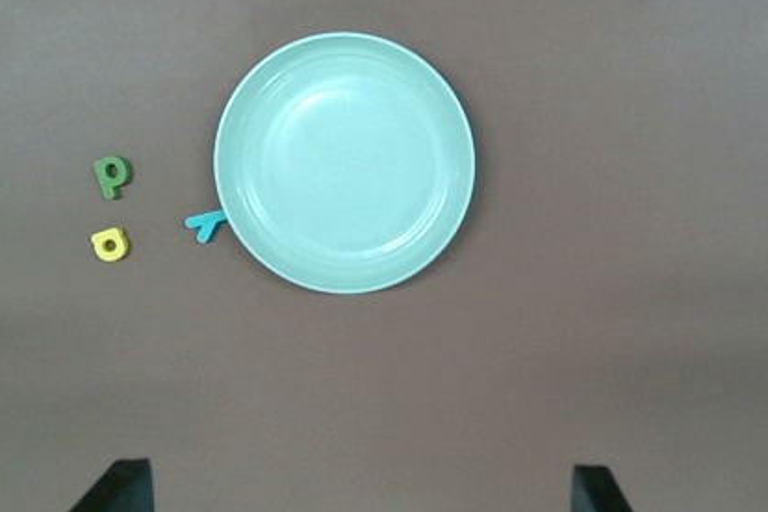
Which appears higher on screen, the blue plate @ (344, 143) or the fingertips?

the blue plate @ (344, 143)

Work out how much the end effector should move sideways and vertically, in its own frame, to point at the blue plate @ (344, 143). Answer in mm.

left: 42mm and up: 72mm

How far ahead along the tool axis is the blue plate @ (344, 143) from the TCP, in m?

0.410m

